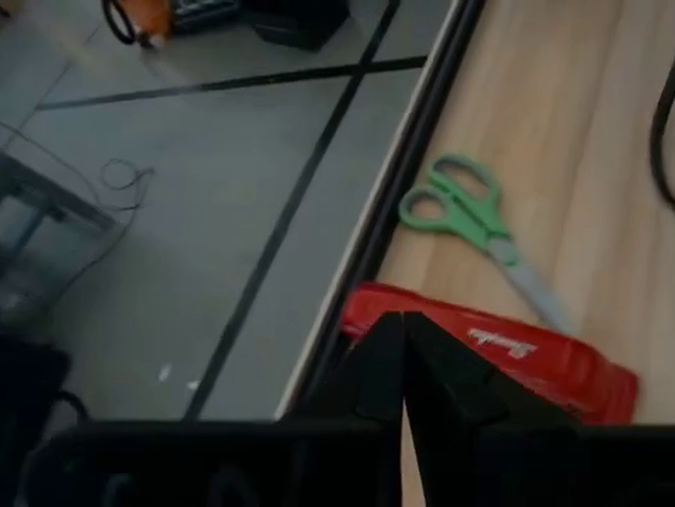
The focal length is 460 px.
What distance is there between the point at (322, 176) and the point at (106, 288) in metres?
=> It's about 1.19m.
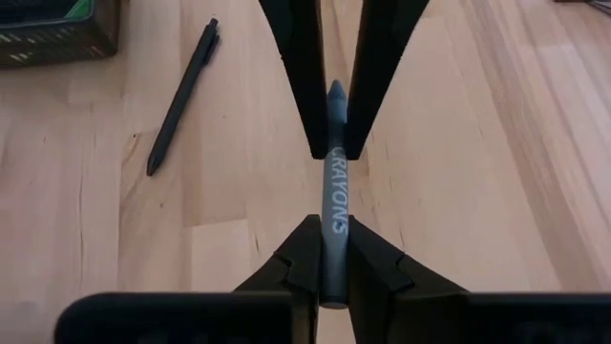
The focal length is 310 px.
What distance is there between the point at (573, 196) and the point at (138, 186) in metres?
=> It's about 0.32m.
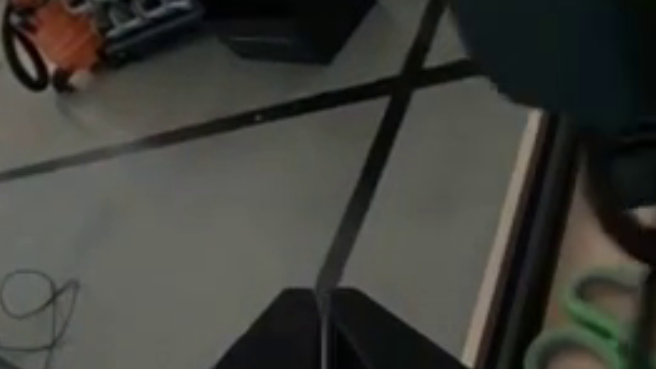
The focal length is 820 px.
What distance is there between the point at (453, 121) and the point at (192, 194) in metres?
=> It's about 0.92m.
